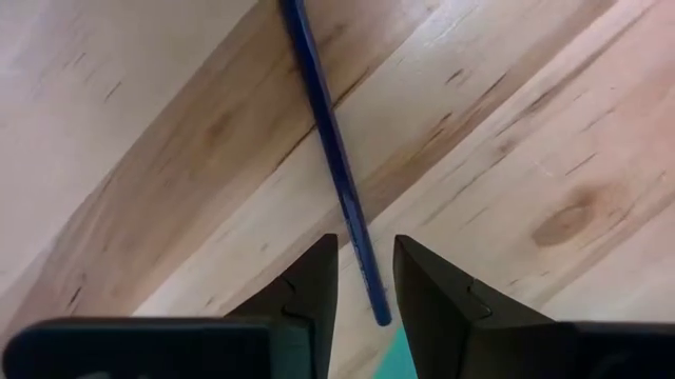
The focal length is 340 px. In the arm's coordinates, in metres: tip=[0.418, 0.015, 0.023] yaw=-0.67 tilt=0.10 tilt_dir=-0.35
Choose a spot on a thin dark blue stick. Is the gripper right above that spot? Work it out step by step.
Thin dark blue stick: at (310, 61)
Spot straight below the gripper: (359, 217)
Offset right in the image ≈ -0.017 m
Offset up in the image ≈ 0.059 m
Image right, in the arm's axes = (cos(yaw), sin(yaw)) = (cos(-0.67), sin(-0.67)) = (0.784, -0.621)
Image up, in the arm's axes = (-sin(yaw), cos(yaw)) = (0.621, 0.784)
Move = offset right × image right + offset up × image up = -0.017 × (0.784, -0.621) + 0.059 × (0.621, 0.784) = (0.023, 0.057) m
Target = tip + move = (0.418, 0.015) + (0.023, 0.057) = (0.441, 0.072) m
Length of the move = √(0.023² + 0.057²) = 0.061 m
Lined up (within 0.02 m)? 0.061 ≥ 0.02, so no
